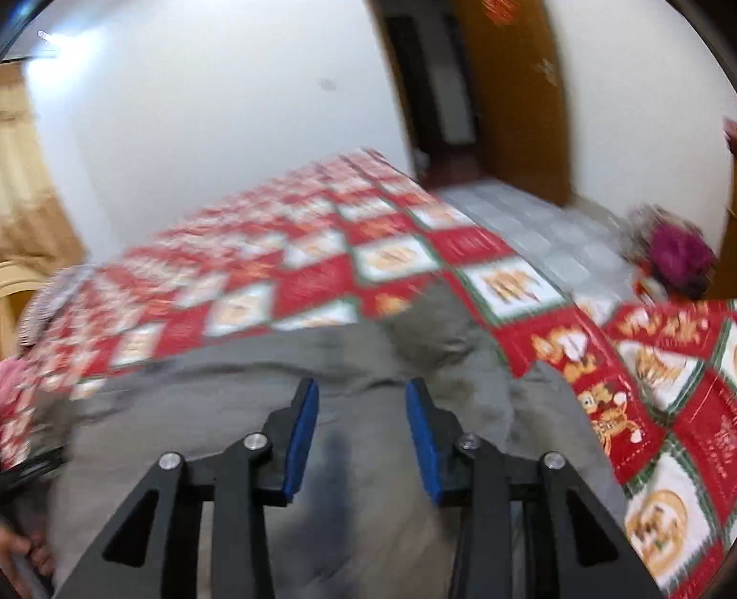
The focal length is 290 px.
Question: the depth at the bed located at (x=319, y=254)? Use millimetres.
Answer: 389

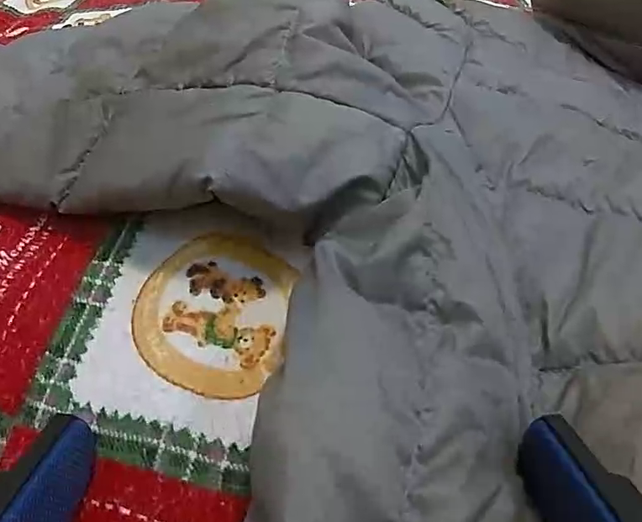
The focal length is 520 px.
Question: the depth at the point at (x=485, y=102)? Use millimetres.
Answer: 202

